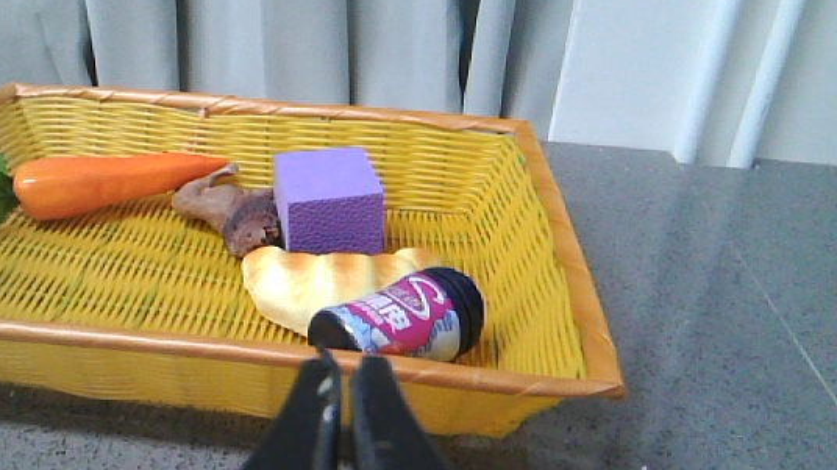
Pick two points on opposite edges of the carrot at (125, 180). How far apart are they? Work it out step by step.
Real size ~ 12.5 cm
Edges: (15, 192), (209, 172)
Size in the image = sqrt((209 - 15)**2 + (192 - 172)**2) = 195 px
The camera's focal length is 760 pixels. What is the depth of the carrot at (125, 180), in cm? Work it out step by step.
Distance = focal length * real size / size in the image = 760 * 12.5 / 195 = 48.7 cm
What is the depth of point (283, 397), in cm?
34.1
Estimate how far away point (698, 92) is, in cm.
66.9
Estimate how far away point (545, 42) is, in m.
0.688
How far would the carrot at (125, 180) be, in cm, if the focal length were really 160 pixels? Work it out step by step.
Distance = focal length * real size / size in the image = 160 * 12.5 / 195 = 10.3 cm
